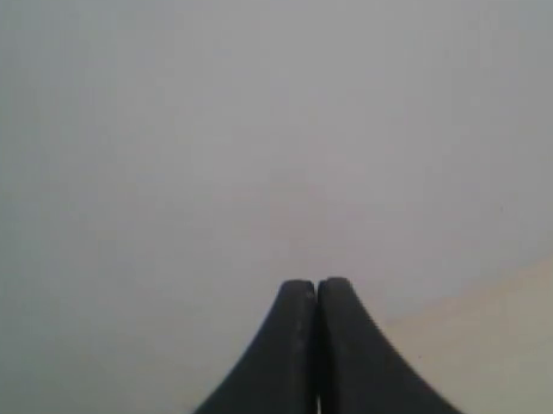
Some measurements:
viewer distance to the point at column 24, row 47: 50.3 cm
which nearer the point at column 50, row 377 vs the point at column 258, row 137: The point at column 258, row 137
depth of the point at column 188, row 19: 49.7 cm
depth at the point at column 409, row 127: 54.2 cm
